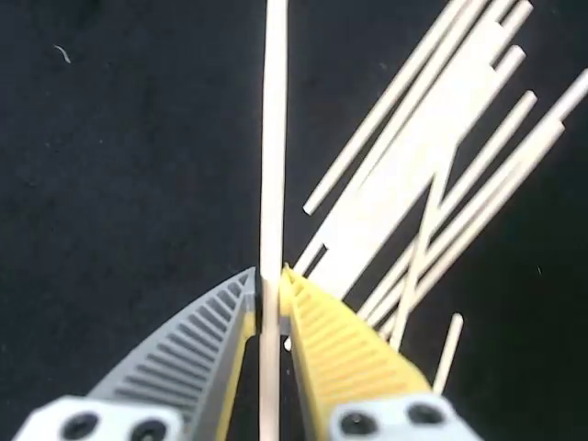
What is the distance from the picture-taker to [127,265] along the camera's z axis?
23.7 centimetres

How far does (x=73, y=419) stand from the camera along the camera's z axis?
0.071m

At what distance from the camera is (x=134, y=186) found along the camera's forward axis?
0.231 meters

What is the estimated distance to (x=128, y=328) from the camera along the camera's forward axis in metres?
0.241

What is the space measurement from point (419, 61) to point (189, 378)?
0.202 metres

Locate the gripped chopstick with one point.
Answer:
(273, 138)

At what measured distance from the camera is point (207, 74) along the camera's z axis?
0.735ft

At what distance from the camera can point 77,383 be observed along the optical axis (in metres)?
0.245

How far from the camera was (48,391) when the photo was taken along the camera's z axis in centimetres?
24.5

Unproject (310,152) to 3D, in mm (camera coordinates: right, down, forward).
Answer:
(14, -35, 231)

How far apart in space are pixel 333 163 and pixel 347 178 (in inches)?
0.46

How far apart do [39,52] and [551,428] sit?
0.366 m

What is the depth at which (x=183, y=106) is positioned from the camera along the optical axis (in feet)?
0.741

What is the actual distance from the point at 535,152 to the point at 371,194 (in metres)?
0.093

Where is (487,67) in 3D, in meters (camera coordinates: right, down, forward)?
(0.109, -0.080, 0.225)
